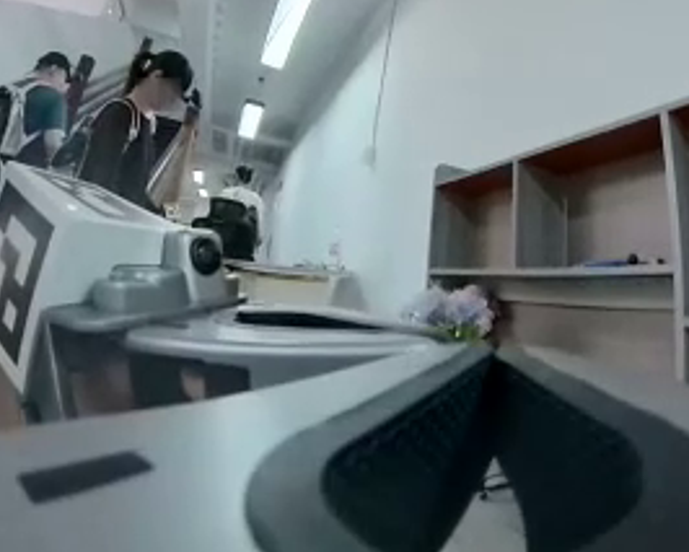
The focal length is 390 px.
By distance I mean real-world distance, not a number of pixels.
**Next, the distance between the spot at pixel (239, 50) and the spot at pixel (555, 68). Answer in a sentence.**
Between the spot at pixel (239, 50) and the spot at pixel (555, 68), the distance is 3.28 m.

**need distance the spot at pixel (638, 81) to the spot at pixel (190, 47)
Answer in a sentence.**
Measured in 3D, the distance from the spot at pixel (638, 81) to the spot at pixel (190, 47) is 3.45 m.

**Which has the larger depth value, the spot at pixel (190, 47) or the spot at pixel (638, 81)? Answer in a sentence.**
Of the two, the spot at pixel (190, 47) and the spot at pixel (638, 81), the farther is the spot at pixel (190, 47).

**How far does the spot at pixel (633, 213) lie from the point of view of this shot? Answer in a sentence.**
Along the camera's viewing axis, the spot at pixel (633, 213) is 0.52 m out.

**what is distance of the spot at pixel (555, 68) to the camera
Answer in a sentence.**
The range from the camera to the spot at pixel (555, 68) is 0.72 m.

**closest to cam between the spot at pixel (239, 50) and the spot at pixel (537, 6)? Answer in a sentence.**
Weighing the spot at pixel (239, 50) against the spot at pixel (537, 6) for camera distance, the nearer is the spot at pixel (537, 6).

